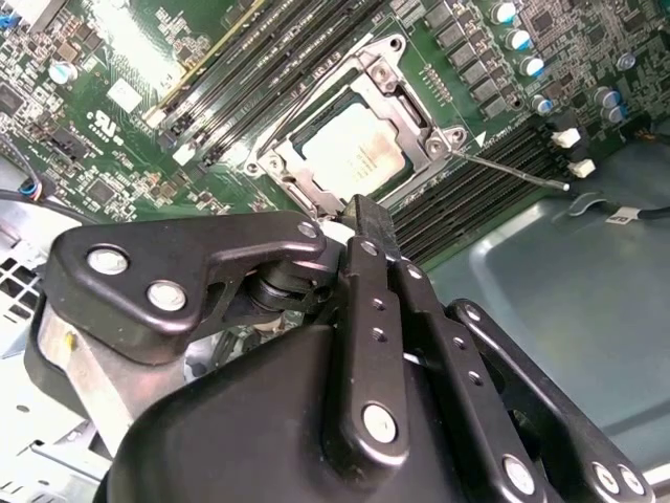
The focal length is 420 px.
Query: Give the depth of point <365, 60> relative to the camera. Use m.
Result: approximately 0.19 m
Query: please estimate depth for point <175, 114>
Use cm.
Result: approximately 20 cm
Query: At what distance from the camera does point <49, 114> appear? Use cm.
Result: approximately 21 cm
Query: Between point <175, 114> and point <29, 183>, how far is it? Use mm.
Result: approximately 85 mm
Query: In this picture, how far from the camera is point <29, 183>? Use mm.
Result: approximately 209 mm
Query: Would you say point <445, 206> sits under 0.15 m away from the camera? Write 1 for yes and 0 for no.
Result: 0
